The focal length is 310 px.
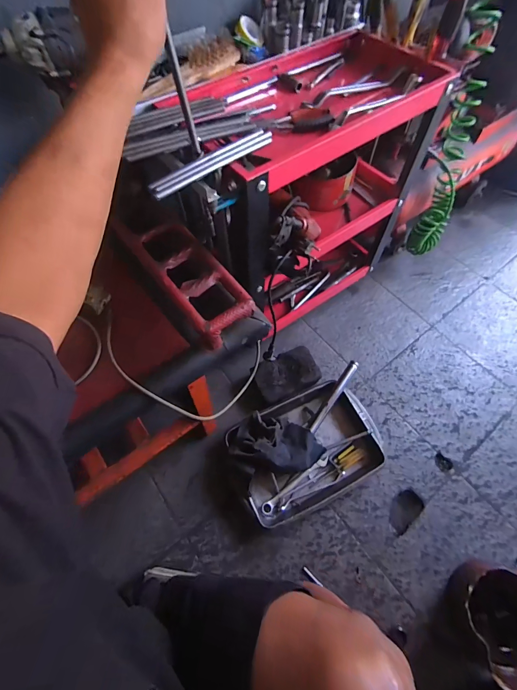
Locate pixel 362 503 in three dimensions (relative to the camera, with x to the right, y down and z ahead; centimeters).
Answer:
(24.1, 36.8, 72.3)

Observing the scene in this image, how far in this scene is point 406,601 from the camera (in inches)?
25.03

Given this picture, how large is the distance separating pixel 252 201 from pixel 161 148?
0.15 meters

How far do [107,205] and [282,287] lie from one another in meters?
0.62

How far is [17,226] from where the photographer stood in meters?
0.24

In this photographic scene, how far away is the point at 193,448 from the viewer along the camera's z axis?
30.58 inches

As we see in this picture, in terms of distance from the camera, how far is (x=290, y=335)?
0.94 m

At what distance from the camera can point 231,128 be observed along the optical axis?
18.16 inches

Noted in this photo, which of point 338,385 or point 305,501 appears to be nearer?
point 305,501

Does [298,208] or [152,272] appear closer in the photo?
[152,272]

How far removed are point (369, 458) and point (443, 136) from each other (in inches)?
33.37

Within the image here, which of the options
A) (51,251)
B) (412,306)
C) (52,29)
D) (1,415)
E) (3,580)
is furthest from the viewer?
(412,306)

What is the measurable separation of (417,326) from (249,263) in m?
0.63

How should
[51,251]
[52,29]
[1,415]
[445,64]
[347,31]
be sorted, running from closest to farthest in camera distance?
[1,415] < [51,251] < [52,29] < [445,64] < [347,31]

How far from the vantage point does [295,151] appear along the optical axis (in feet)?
1.50

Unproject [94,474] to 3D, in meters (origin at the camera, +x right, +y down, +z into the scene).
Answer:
(-0.326, 0.259, 0.620)

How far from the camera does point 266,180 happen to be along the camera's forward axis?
17.17 inches

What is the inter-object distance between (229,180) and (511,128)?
1137 mm

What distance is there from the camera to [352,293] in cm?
100.3

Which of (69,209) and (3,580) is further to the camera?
(69,209)

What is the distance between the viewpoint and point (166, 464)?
29.92 inches

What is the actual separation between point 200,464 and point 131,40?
74.8 cm

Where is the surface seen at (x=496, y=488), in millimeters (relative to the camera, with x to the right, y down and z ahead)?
(559, 338, 731)
